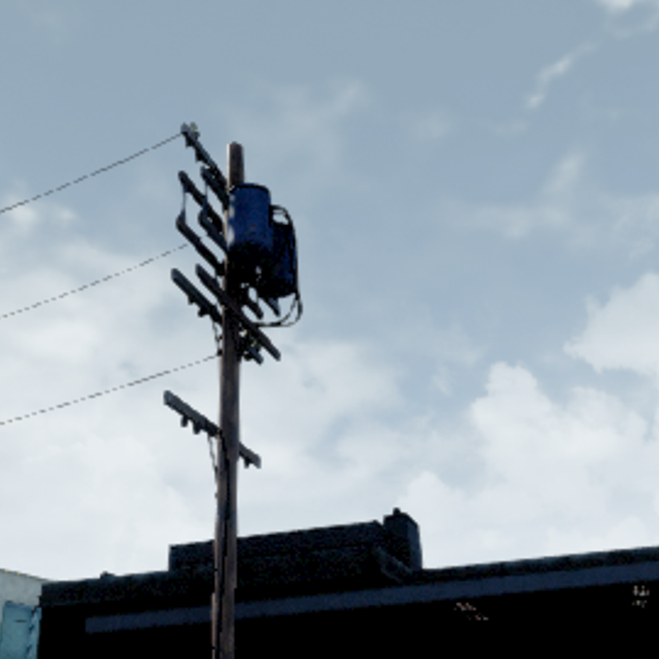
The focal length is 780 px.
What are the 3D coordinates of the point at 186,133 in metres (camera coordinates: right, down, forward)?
(-1.61, -2.25, 9.12)

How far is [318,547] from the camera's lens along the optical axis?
78.7 feet

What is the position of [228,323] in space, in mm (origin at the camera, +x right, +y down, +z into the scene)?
(-1132, -48, 9064)

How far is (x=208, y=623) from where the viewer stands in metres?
20.6

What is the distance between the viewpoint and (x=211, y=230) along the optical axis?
8662mm

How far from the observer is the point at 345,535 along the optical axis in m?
23.9

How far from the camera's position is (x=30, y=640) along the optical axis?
35846 millimetres

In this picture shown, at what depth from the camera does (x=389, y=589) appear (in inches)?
714

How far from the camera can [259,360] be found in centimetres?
1017

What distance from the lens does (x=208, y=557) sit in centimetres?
2499

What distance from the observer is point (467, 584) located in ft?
57.8

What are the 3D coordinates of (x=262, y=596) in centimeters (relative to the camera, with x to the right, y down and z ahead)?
(-168, 703, 2047)
